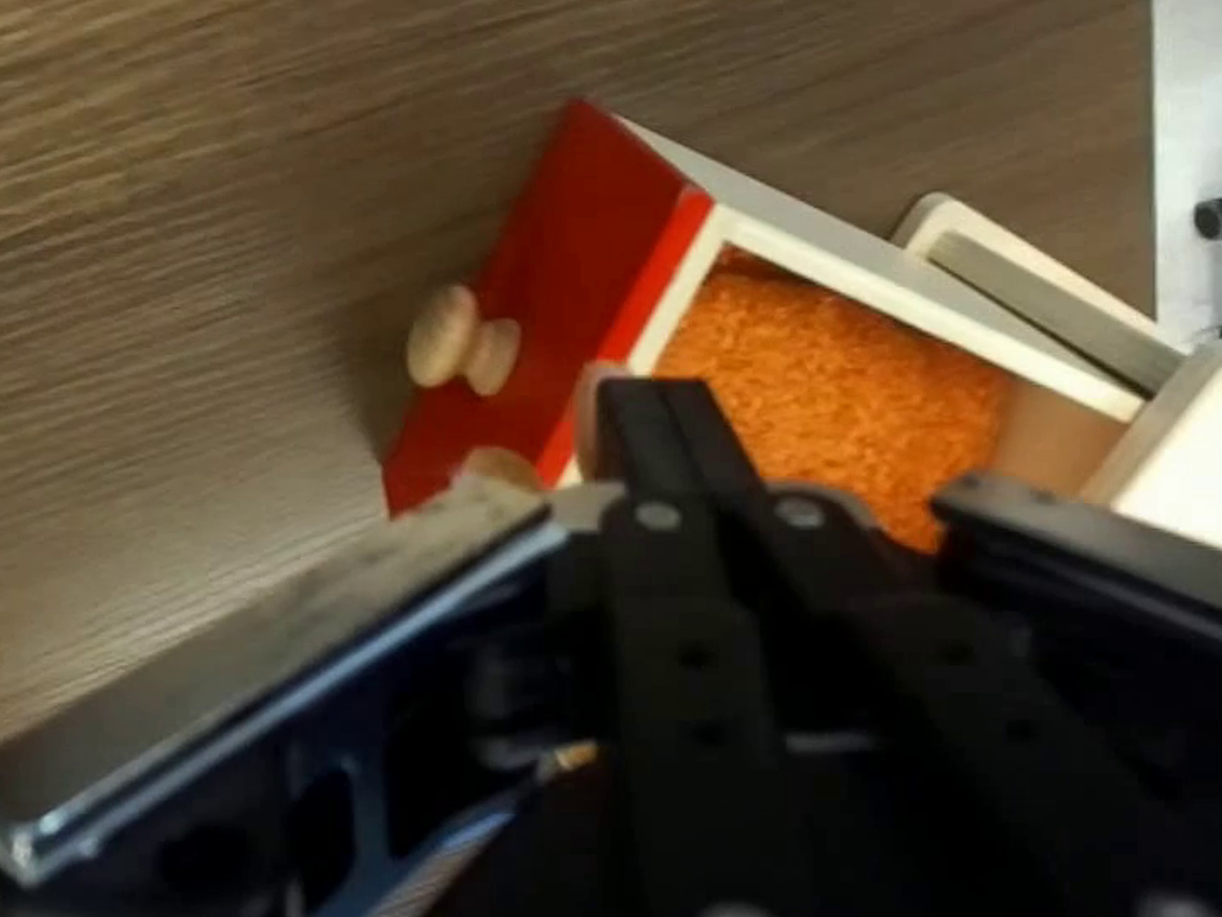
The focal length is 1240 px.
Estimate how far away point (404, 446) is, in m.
0.34
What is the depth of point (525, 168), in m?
0.32
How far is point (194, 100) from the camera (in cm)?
29.5
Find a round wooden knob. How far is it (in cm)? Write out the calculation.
Position in the image: (466, 347)
Opposite edges: (414, 327), (515, 360)
Apparent size = √((515 − 414)² + (360 − 327)²) = 106 px
Real size ≈ 2.6 cm
Distance from the camera = focal length × real size ÷ apparent size = 1240 × 2.6 ÷ 106 = 30.4 cm
